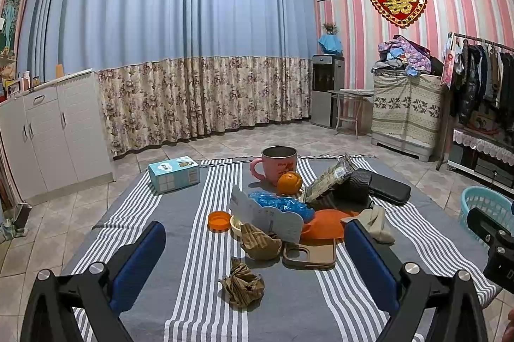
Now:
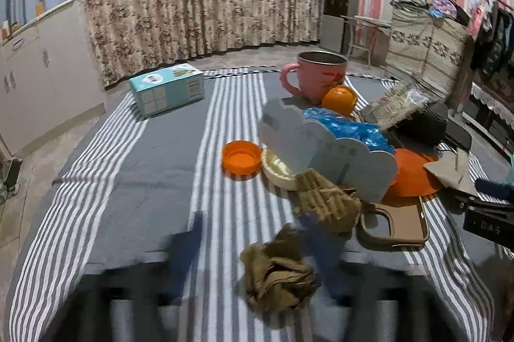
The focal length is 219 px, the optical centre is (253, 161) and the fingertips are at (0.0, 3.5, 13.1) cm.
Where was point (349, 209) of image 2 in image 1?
[268, 242]
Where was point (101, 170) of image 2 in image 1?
[133, 223]
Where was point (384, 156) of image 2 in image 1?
[292, 215]
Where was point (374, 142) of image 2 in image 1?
[289, 207]
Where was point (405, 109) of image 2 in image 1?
[329, 183]
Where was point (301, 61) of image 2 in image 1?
[263, 157]
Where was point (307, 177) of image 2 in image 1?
[245, 226]
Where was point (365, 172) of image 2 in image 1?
[281, 224]
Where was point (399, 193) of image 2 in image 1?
[314, 236]
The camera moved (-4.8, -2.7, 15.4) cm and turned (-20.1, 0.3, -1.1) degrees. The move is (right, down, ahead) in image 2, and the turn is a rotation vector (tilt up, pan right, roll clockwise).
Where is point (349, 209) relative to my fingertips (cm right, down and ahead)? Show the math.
Match in image 1: (268, 242)
Lens distortion: too large to triangulate
Depth ≈ 13.8 cm
Right of the camera ≈ 6.7 cm
Down from the camera ≈ 3.3 cm
Offset = (right, down, depth) - fingertips = (6.7, 3.3, 13.8) - (0.0, 3.5, 13.1) = (6.7, -0.2, 0.7) cm
Would closing now pinch that exact spot? no
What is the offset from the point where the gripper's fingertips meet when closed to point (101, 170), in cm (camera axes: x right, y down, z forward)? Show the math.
Match in image 1: (133, 223)
Lens distortion: too large to triangulate
Depth ≈ 20.5 cm
Right of the camera ≈ -17.3 cm
Down from the camera ≈ 1.0 cm
Offset = (right, down, depth) - fingertips = (-17.3, 1.0, 20.5) - (0.0, 3.5, 13.1) = (-17.3, -2.5, 7.4) cm
Would closing now pinch that exact spot? no
